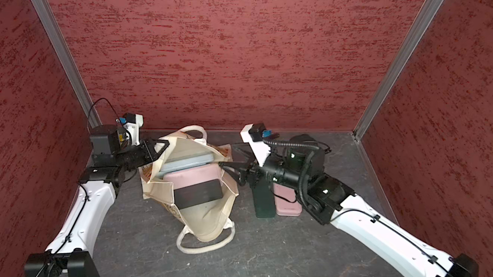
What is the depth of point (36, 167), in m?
0.84
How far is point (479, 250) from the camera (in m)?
0.70
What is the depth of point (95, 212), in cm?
51.6
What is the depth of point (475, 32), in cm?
71.1
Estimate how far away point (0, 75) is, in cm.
69.8
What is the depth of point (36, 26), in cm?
84.2
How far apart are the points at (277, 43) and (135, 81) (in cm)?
55.1
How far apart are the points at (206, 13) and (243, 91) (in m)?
0.34
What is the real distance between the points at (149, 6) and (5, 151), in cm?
58.5
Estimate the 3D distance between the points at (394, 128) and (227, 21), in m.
0.73
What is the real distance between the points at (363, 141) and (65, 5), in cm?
129.0
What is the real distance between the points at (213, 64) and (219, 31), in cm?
12.3
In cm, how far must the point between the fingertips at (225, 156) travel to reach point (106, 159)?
28.1
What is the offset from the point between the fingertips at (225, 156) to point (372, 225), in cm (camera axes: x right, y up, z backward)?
25.3, -12.3, 20.0
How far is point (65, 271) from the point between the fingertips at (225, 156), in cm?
40.3
